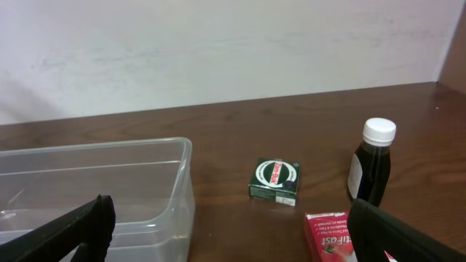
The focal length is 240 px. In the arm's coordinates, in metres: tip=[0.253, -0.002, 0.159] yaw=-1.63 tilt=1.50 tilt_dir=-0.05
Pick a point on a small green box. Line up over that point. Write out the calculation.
Small green box: at (275, 177)
Going straight down, the gripper lands: below the picture
Error right in the picture: about 0.041 m
Error up in the picture: about 0.186 m
Picture right, in the arm's axes = (cos(yaw), sin(yaw)) = (cos(-1.63), sin(-1.63)) = (-0.059, -0.998)
Picture up, in the arm's axes = (-sin(yaw), cos(yaw)) = (0.998, -0.059)
Move = error right * picture right + error up * picture up = 0.041 * (-0.059, -0.998) + 0.186 * (0.998, -0.059) = (0.183, -0.052) m
Target = tip + move = (0.253, -0.002) + (0.183, -0.052) = (0.436, -0.054) m
Length of the move = sqrt(0.183^2 + (-0.052)^2) = 0.190 m
Lined up before the move (within 0.02 m)? 0.190 >= 0.02, so no
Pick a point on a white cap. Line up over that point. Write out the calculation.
White cap: at (379, 131)
Going straight down, the gripper lands: below the picture
Error right in the picture: about 0.149 m
Error up in the picture: about 0.150 m
Picture right, in the arm's axes = (cos(yaw), sin(yaw)) = (cos(-1.63), sin(-1.63)) = (-0.059, -0.998)
Picture up, in the arm's axes = (-sin(yaw), cos(yaw)) = (0.998, -0.059)
Move = error right * picture right + error up * picture up = 0.149 * (-0.059, -0.998) + 0.150 * (0.998, -0.059) = (0.141, -0.158) m
Target = tip + move = (0.253, -0.002) + (0.141, -0.158) = (0.394, -0.160) m
Length of the move = sqrt(0.141^2 + (-0.158)^2) = 0.212 m
Lined up before the move (within 0.02 m)? 0.212 >= 0.02, so no
